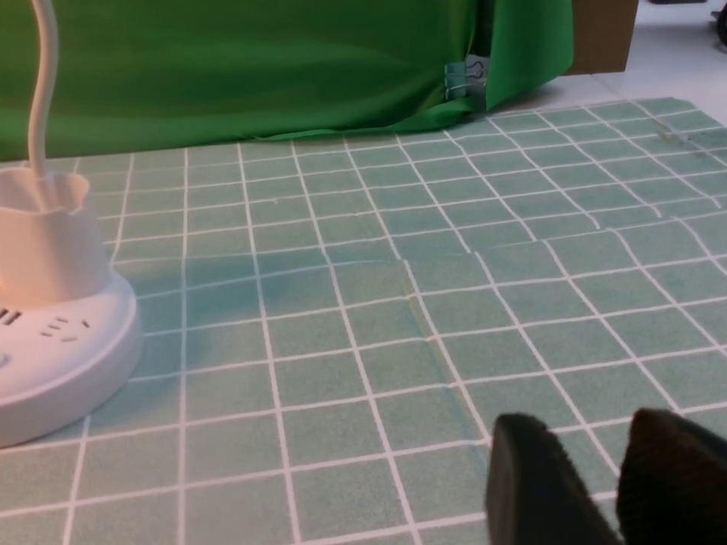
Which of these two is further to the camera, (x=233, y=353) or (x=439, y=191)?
(x=439, y=191)

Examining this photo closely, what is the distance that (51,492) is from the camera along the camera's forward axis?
297mm

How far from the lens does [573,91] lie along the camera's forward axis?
2.263ft

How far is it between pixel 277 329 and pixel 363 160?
225 millimetres

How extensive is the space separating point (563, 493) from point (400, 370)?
27.1 cm

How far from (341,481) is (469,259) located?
0.635 ft

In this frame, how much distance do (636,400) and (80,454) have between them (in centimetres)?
26.8

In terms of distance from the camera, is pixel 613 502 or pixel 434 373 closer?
pixel 613 502

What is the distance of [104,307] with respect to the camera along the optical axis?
35.8 centimetres

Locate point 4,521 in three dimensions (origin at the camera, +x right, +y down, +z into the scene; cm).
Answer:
(-15.4, 10.7, 28.5)

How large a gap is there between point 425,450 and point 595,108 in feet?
1.466

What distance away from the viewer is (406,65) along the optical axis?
0.591 meters

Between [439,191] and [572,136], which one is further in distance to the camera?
[572,136]

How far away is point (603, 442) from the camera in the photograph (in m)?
0.324

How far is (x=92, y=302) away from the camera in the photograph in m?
0.361

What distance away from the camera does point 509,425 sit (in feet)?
0.374

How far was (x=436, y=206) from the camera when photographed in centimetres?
50.8

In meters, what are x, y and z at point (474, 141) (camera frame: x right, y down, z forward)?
(0.095, -0.113, 0.598)

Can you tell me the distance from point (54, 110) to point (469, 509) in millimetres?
454

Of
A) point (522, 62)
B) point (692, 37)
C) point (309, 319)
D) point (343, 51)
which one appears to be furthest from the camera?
point (692, 37)

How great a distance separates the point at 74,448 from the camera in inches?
12.52

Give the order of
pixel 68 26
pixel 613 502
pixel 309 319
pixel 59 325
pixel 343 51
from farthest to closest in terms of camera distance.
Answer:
pixel 343 51 → pixel 68 26 → pixel 309 319 → pixel 59 325 → pixel 613 502

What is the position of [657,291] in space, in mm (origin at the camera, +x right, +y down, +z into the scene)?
(173, 11, 419)
